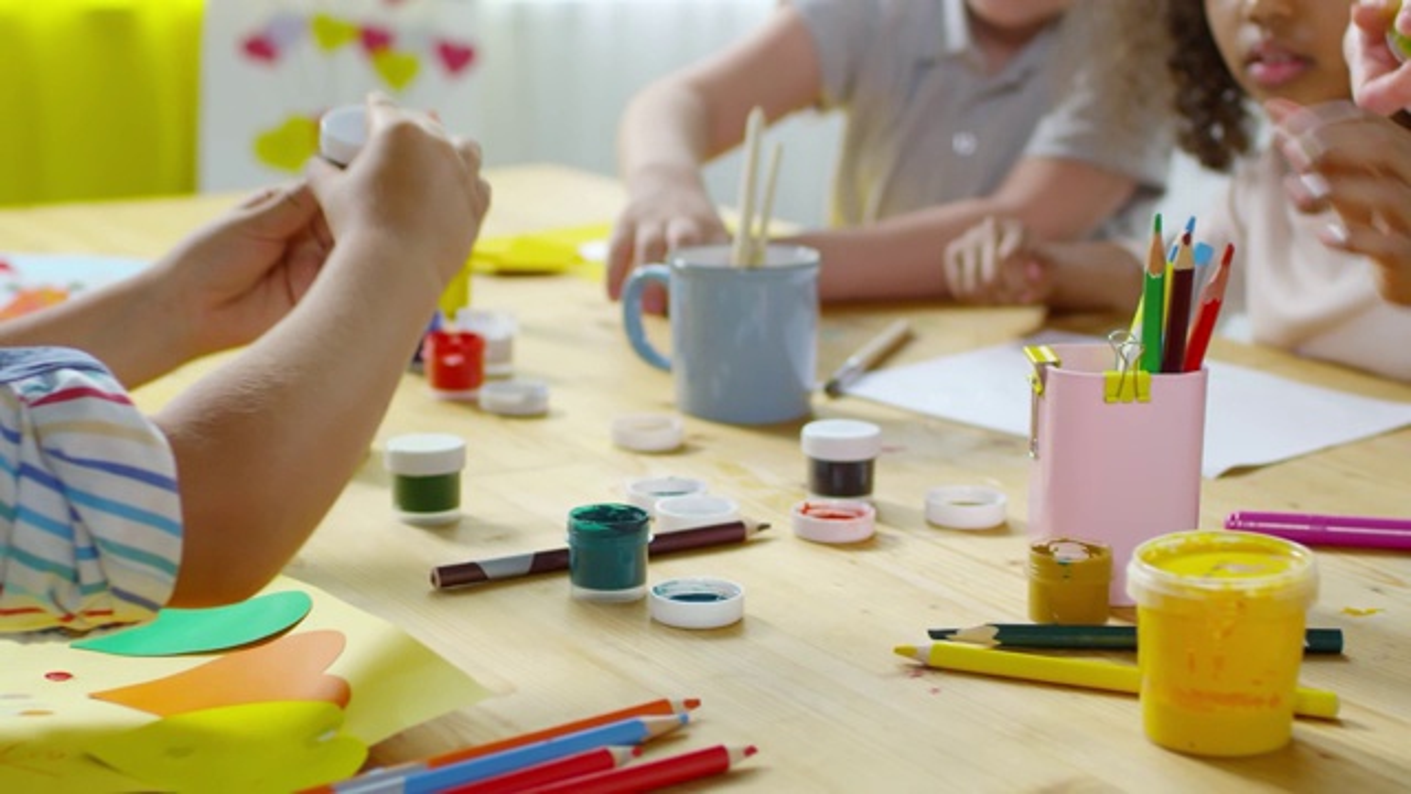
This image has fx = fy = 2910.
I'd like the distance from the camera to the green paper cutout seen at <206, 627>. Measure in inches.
approx. 44.6 inches
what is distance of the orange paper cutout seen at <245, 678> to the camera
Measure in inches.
approx. 42.6 inches
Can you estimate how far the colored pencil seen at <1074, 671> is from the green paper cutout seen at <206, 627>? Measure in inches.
approx. 13.2 inches
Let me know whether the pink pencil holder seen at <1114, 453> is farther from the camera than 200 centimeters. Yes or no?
no
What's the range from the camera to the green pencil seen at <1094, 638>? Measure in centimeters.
approx. 110.2 centimeters
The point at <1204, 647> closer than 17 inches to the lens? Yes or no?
no
